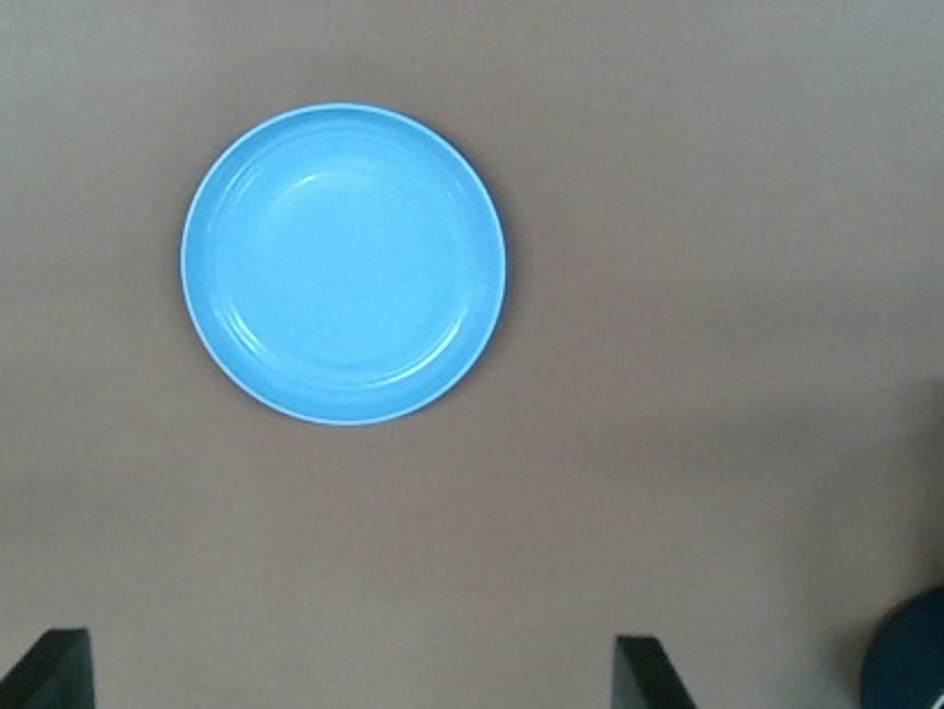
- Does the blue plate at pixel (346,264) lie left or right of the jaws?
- Left.
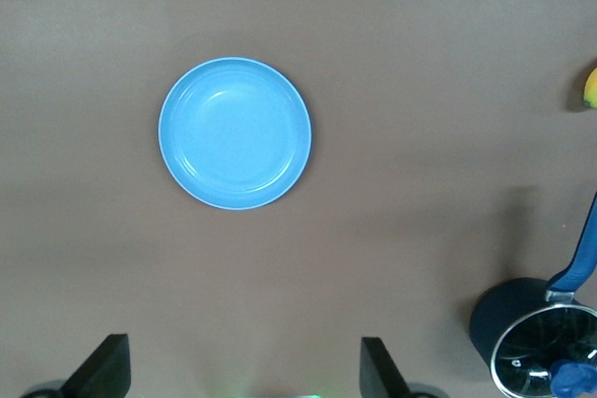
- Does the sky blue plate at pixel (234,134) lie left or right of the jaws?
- Left.
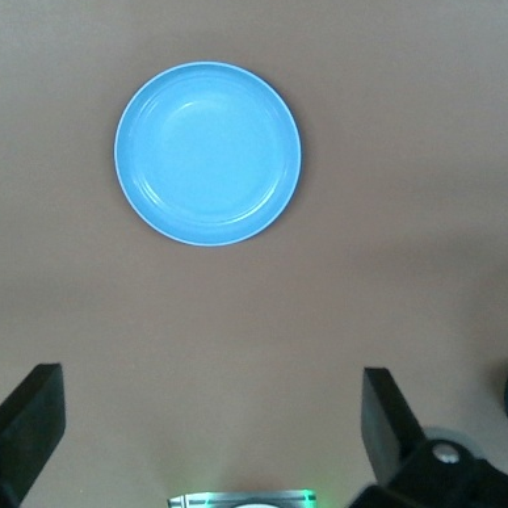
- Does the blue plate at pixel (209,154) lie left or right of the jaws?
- Left.
